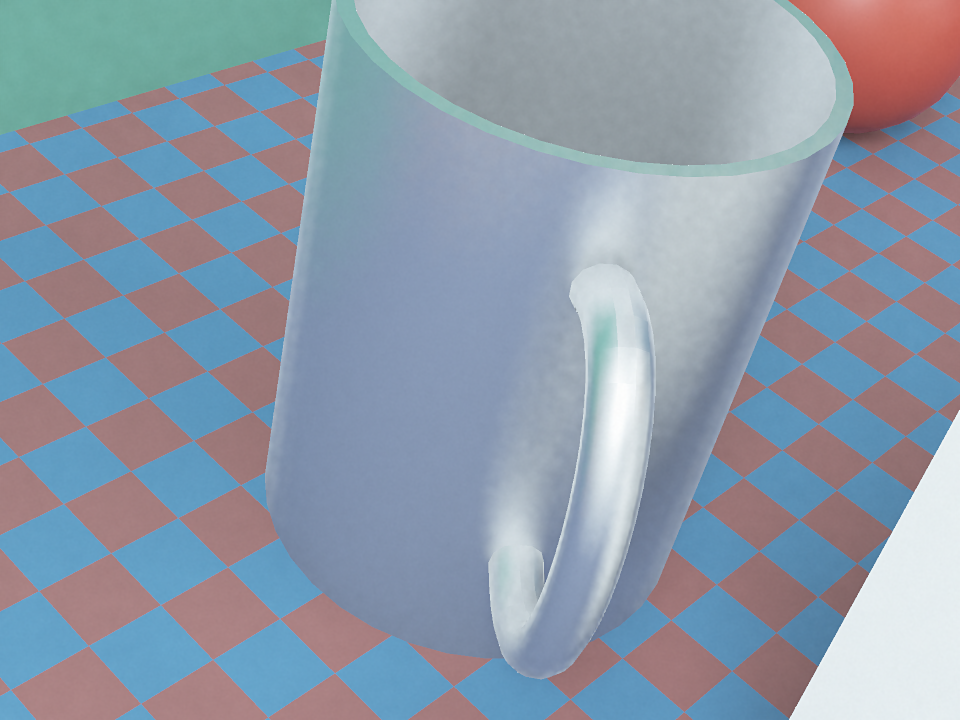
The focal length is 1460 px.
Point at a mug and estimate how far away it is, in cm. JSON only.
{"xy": [499, 285], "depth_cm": 22.3}
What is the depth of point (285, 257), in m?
0.362
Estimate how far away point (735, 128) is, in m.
0.278
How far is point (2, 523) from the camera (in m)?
0.281
